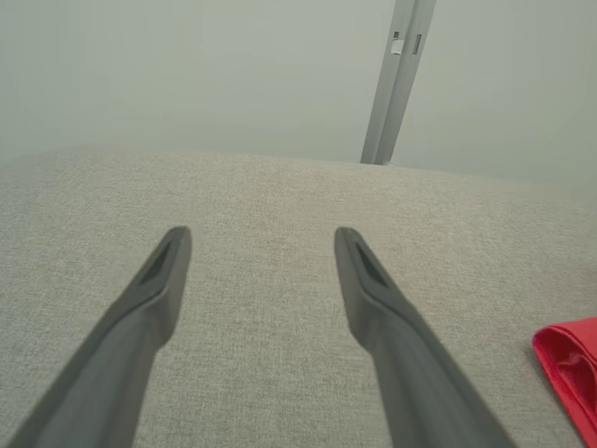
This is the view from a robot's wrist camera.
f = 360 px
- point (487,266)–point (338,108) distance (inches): 17.8
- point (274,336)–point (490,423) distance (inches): 6.5
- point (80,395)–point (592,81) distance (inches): 35.6
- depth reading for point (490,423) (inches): 2.5
